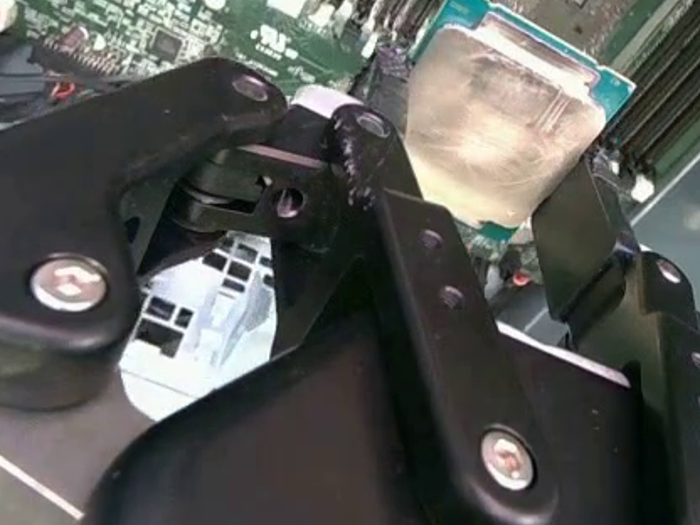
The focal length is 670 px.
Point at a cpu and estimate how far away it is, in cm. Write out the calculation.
Location: (498, 110)
Endpoints: (410, 69), (571, 165)
Apparent span = √((571 − 410)² + (165 − 69)²) = 187 px
Physical span ≈ 4.2 cm
Depth = focal length × physical span / apparent span = 670 × 4.2 / 187 = 15.0 cm
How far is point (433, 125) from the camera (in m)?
0.145
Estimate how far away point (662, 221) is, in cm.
30.2
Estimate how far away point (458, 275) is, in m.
0.084
